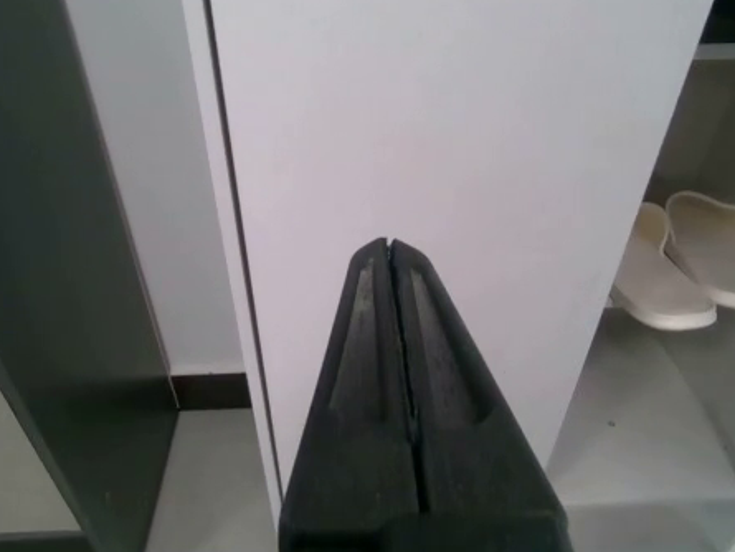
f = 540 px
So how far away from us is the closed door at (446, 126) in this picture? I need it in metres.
~0.297 metres
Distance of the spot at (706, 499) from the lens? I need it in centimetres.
~56.0 centimetres
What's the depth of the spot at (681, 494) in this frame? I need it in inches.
~22.0 inches
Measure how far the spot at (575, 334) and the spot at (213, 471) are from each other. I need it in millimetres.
~521 millimetres
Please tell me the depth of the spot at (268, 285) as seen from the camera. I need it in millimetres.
~348 millimetres
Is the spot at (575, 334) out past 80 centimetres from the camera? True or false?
false
